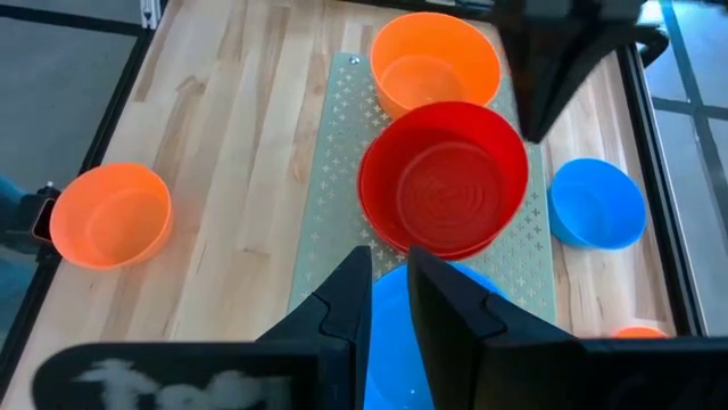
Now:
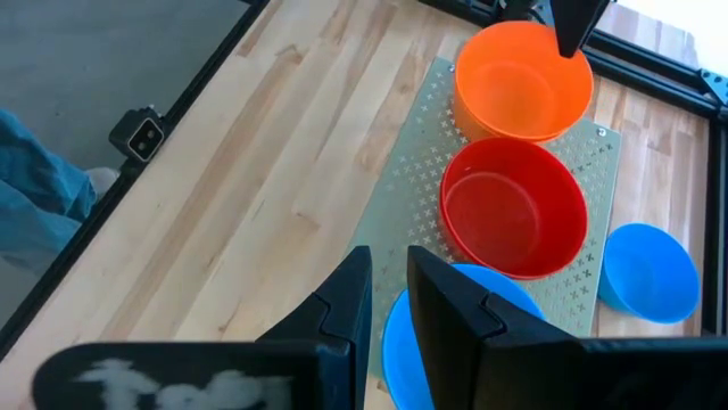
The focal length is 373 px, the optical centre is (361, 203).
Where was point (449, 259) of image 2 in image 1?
[398, 258]
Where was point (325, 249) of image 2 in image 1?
[282, 277]
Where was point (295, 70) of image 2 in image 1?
[200, 100]
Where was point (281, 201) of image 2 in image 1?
[223, 240]
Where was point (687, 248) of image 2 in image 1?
[626, 171]
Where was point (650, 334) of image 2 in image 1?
[613, 260]
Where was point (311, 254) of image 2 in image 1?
[268, 286]
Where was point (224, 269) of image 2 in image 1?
[182, 330]
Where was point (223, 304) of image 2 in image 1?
hidden
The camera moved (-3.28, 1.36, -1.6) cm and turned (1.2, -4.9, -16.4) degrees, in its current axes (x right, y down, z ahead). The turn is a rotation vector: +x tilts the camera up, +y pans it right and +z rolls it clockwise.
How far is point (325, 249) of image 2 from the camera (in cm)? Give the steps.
In image 1: (282, 277)
Lens distortion: small
Without the rotation = (282, 277) rotated by (-1.2, 4.9, 16.4) degrees = (296, 263)
Disparity in x = 296 - 325 = -29 px
Pixels from centre = 296 - 361 = -65 px
Depth = (focal length · move right - pixels from centre · move ahead) / disparity = (373 · (-3.28) - (-65) · (-1.6)) / (-29) = (-1223.44 - 104) / (-29) = -1327.44 / (-29) = 45.8 cm
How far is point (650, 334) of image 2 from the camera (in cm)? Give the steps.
In image 1: (613, 260)
Lens distortion: small
Without the rotation = (613, 260) rotated by (-1.2, 4.9, 16.4) degrees = (633, 350)
Disparity in x = 633 - 650 = -17 px
Pixels from centre = 633 - 361 = 272 px
Depth = (focal length · move right - pixels from centre · move ahead) / disparity = (373 · (-3.28) - 272 · (-1.6)) / (-17) = (-1223.44 - (-435.2)) / (-17) = -788.24 / (-17) = 46.4 cm
